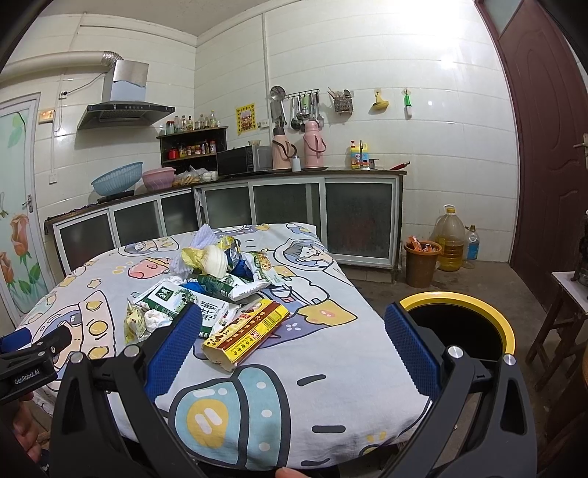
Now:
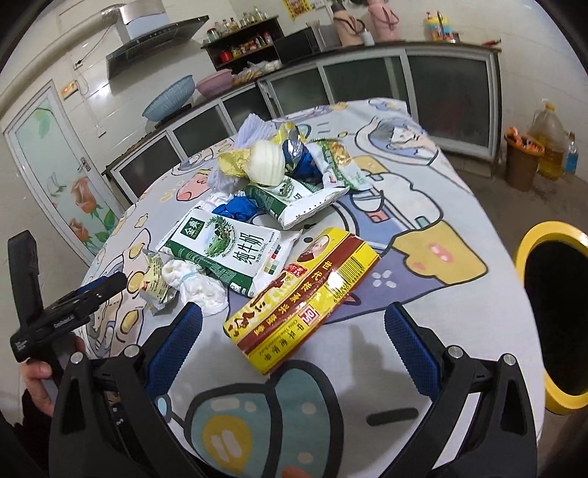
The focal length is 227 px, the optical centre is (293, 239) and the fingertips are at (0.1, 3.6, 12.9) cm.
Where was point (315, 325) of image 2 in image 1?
[259, 340]
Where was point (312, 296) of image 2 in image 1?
[256, 326]
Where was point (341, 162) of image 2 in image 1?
[265, 268]
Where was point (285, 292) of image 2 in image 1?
[240, 325]
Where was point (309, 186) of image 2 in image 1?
[244, 280]
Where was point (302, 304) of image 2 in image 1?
[251, 329]
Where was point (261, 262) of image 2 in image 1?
[217, 319]
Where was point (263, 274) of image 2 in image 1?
[219, 325]
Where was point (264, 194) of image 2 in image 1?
[215, 281]
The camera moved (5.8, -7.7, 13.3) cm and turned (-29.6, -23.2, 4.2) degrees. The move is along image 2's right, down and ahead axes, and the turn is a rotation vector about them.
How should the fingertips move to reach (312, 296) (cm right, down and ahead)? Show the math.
In image 1: (256, 326)
Lens distortion: too large to triangulate
Estimated depth ≈ 14.7 cm
Right of the camera = (x - centre x) · depth / focal length = (312 - 293) · 14.7 / 227 = 1.2 cm
Down from the camera = (y - centre y) · depth / focal length = (296 - 239) · 14.7 / 227 = 3.7 cm
From the fingertips = (right, down, depth) - fingertips = (1.2, 3.7, 14.7) - (0.1, 3.6, 12.9) = (1.1, 0.1, 1.8) cm
Between the fingers? no
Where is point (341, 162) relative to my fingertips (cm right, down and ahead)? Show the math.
In image 1: (265, 268)
Lens distortion: too large to triangulate
Estimated depth ≈ 28.6 cm
Right of the camera ≈ 6.4 cm
Down from the camera ≈ -10.2 cm
From the fingertips = (right, down, depth) - fingertips = (6.4, -10.2, 28.6) - (0.1, 3.6, 12.9) = (6.3, -13.8, 15.7) cm
Between the fingers? no
